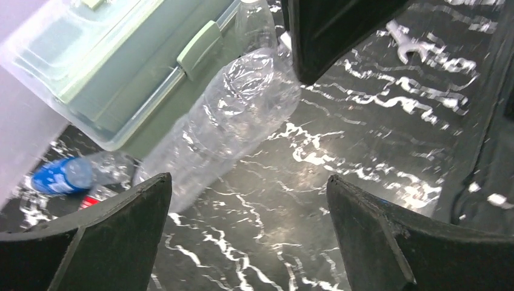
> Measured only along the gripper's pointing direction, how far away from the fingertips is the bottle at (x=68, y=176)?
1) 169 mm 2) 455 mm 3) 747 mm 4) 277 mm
1)
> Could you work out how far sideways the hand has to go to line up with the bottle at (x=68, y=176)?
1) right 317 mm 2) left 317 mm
2)
